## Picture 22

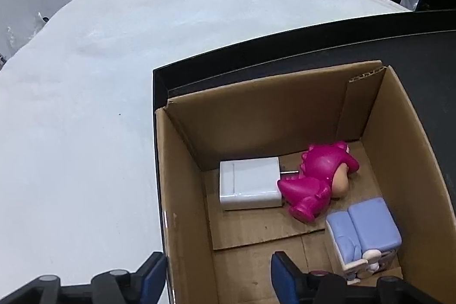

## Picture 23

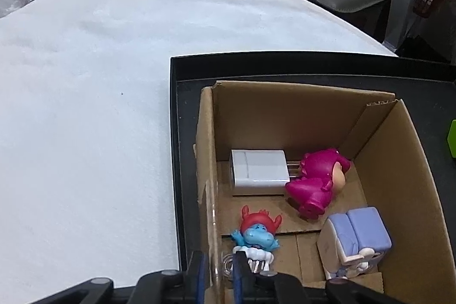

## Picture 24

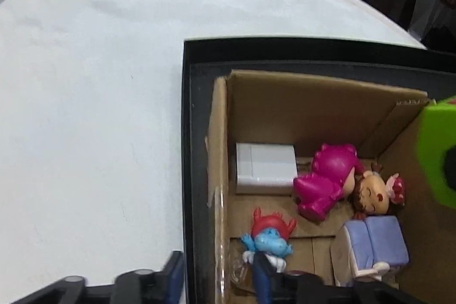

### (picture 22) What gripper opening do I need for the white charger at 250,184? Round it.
4 cm

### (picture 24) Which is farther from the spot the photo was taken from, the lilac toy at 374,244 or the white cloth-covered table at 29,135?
The white cloth-covered table

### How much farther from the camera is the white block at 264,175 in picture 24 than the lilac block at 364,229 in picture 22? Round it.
4 cm

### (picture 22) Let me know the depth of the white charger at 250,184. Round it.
24 cm

